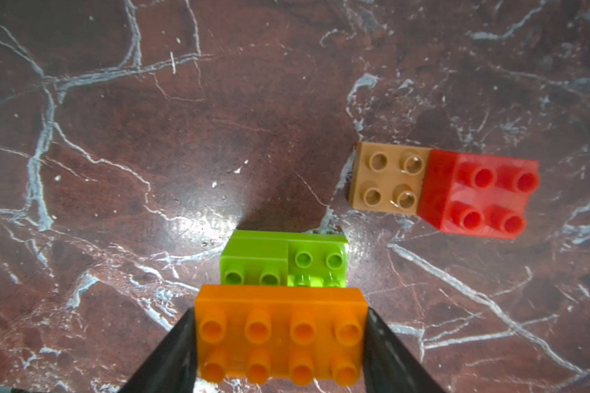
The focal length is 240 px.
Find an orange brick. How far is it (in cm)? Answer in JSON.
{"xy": [268, 331], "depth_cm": 8.0}
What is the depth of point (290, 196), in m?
0.130
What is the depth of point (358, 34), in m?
0.111
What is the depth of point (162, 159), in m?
0.129
